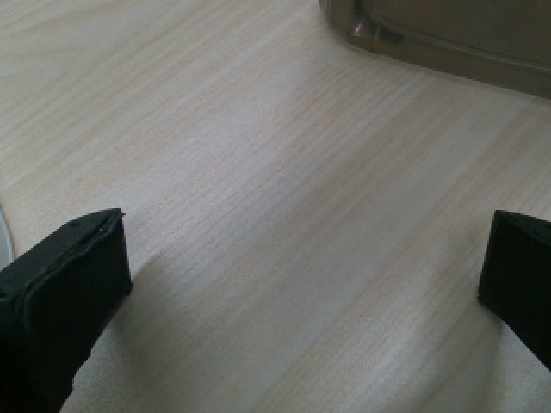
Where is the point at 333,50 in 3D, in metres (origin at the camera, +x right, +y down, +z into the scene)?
(0.022, -0.058, 0.139)

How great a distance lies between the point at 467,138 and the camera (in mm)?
123

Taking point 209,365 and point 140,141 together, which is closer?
point 209,365

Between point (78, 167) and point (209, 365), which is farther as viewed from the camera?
point (78, 167)

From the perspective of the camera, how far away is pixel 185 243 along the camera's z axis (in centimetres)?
10.6

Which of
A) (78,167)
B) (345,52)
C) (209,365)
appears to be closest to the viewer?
(209,365)

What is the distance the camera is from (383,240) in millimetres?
107

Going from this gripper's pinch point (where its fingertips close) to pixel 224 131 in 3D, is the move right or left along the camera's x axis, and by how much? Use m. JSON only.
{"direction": "left", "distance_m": 0.025}

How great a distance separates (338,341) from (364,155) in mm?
58

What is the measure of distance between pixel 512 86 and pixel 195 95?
0.112 metres

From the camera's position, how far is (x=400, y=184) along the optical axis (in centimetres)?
11.5

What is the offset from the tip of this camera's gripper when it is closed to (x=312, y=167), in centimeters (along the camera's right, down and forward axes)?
(0.3, -2.0, 0.4)

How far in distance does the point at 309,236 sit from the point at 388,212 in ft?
0.082

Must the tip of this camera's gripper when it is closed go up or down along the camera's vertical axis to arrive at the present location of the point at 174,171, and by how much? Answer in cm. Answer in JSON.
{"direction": "up", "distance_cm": 1.9}

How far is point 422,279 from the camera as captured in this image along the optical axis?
0.337 ft

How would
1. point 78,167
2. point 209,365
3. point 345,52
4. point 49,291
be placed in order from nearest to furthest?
point 49,291, point 209,365, point 78,167, point 345,52

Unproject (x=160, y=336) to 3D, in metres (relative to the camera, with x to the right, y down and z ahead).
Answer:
(-0.029, 0.033, 0.095)

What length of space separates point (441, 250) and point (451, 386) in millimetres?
35

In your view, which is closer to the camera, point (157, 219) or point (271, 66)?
point (157, 219)

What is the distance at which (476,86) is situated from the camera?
0.133 m

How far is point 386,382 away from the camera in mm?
91

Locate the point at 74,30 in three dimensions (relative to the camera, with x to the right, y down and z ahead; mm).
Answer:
(-78, -68, 143)

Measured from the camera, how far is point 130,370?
3.59 inches

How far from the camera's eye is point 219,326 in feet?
0.316

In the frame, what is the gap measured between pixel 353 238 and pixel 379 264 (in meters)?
0.010

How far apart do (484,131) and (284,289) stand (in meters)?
0.086

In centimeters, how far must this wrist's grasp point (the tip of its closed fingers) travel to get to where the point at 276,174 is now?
1.9
